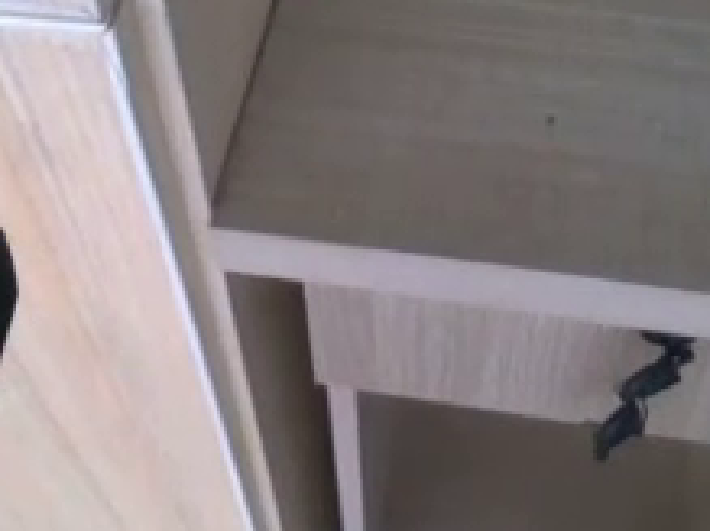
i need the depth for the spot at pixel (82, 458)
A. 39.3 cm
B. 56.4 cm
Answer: B
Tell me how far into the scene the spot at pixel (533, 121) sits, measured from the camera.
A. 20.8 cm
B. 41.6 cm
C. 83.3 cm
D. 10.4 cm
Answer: B
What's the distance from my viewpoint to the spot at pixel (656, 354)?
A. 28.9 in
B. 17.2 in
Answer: B
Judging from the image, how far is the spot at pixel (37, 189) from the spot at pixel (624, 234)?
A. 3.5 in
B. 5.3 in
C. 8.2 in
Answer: C
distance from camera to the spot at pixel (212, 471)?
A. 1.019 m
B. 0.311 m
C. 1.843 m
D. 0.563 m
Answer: D
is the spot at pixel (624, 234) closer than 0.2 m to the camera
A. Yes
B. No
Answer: B
